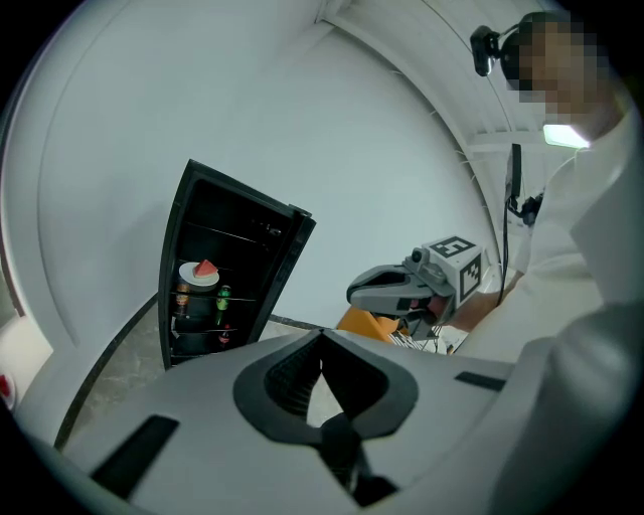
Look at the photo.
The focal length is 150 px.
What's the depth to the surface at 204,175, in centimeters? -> 28.4 cm
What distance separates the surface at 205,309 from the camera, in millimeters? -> 611 mm
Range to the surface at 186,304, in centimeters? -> 53.6 cm
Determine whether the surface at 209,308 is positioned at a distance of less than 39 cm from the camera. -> no
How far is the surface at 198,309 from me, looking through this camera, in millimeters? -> 587 mm
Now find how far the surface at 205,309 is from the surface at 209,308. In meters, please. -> 0.021 m
